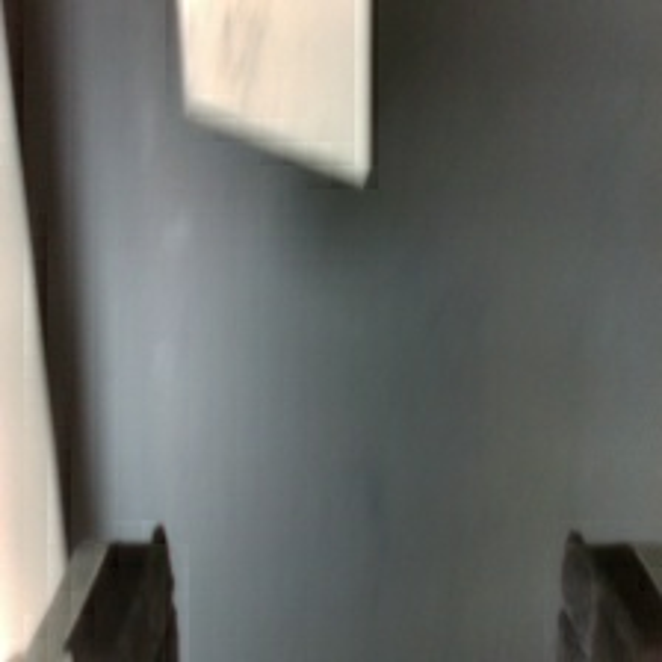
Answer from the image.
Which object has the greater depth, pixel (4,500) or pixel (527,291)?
pixel (4,500)

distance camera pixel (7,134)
126 mm

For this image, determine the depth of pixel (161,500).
149 mm

